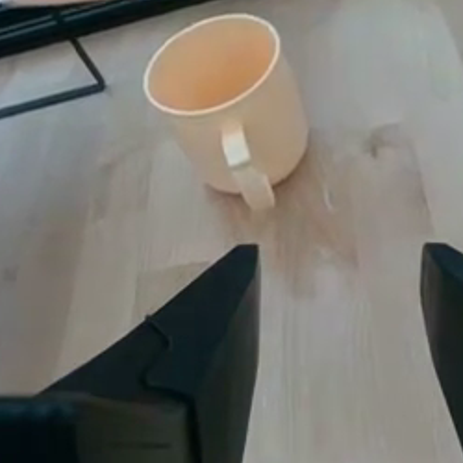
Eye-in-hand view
### what move in the camera's directions, left/right, up/down and forward/back, gets the orange mug @ (219, 80) to where the handle @ (252, 182) is?
right 0.026 m; down 0.067 m; back 0.068 m

### I need to know whether the orange mug @ (219, 80) is narrow enough for fingers that open to 0.1 m. Is it? Reply YES or NO.
YES

